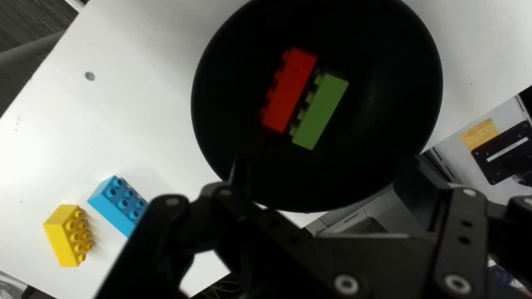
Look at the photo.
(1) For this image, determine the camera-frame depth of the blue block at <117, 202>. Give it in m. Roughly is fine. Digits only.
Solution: 0.30
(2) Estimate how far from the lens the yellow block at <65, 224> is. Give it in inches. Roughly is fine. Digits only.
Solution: 12
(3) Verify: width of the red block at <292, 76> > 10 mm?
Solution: yep
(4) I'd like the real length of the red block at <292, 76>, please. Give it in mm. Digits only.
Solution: 63
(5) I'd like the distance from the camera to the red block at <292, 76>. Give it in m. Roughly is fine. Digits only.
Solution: 0.23
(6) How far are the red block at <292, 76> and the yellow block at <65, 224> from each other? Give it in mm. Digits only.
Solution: 274
